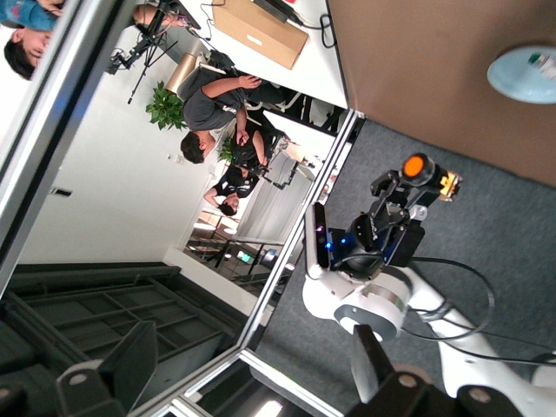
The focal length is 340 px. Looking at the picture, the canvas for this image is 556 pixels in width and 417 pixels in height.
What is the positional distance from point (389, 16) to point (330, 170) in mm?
733

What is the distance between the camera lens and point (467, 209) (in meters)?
1.338

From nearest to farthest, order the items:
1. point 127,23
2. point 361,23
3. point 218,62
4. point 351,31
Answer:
point 127,23 → point 361,23 → point 351,31 → point 218,62

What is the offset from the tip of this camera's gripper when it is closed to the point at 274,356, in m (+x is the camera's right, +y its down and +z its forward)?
(-0.014, 0.614, 1.376)

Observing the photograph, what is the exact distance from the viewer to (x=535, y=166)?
3.747 feet

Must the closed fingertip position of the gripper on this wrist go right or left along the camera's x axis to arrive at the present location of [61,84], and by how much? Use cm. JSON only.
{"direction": "left", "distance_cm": 20.3}

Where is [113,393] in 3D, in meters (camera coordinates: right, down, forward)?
(-0.057, 0.063, 0.114)

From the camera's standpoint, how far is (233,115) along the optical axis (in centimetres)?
268.2

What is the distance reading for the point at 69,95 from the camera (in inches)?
13.19

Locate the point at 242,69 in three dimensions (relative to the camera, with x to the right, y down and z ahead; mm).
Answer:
(-181, -675, 1613)

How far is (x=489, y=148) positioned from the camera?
46.17 inches

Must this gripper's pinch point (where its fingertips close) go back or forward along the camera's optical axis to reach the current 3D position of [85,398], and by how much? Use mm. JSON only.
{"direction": "back", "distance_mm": 68}

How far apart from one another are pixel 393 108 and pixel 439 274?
68.6 centimetres

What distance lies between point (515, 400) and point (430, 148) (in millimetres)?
1020

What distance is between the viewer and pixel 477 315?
4.256ft

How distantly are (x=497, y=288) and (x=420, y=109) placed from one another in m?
0.753

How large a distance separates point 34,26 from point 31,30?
3.7cm

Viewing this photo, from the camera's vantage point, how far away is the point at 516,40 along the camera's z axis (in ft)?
2.168

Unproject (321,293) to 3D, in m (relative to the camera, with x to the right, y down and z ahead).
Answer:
(0.074, 0.148, 0.600)

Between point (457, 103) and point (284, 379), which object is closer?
point (457, 103)

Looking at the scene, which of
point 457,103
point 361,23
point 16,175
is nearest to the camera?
point 16,175

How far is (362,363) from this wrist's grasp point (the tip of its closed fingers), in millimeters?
55

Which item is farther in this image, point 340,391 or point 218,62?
point 218,62

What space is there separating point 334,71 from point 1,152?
1.061m

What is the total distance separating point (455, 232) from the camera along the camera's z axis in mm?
1346

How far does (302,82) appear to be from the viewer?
1.404m

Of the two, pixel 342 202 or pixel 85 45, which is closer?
pixel 85 45
